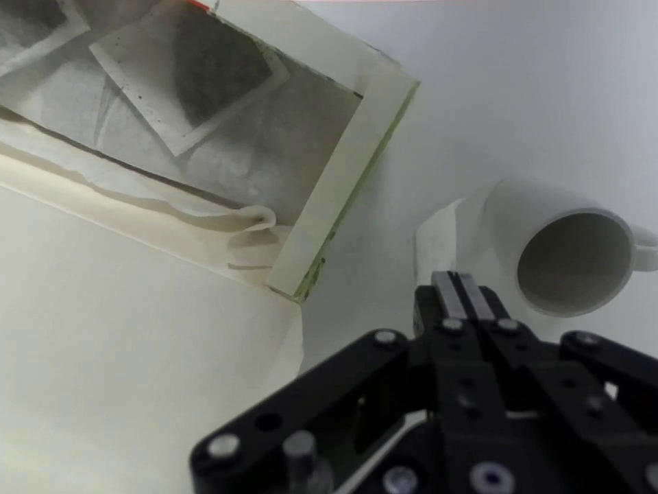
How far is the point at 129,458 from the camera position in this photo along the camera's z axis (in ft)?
0.870

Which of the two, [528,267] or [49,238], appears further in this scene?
[528,267]

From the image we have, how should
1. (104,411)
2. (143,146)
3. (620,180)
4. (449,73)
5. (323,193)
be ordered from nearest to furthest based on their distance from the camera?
(323,193)
(104,411)
(143,146)
(449,73)
(620,180)

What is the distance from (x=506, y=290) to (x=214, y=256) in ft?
0.816

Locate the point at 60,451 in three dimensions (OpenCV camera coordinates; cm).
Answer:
(-13.7, 10.5, 27.0)

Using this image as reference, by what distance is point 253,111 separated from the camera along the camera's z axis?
28.4cm

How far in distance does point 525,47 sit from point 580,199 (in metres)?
0.114

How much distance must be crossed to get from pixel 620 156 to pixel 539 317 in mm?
145

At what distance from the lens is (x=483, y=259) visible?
39.3 cm

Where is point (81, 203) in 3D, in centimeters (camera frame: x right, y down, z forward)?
(-12.3, -2.2, 26.3)

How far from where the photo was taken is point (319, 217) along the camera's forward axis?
242mm

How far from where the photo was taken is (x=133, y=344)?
26.1cm

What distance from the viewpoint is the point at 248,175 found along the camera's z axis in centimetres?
29.6

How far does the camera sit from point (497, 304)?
0.477ft

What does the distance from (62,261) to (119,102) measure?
0.288 ft

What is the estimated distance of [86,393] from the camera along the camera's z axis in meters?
0.264

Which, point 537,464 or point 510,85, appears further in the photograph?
point 510,85

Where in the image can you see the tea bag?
(436, 241)
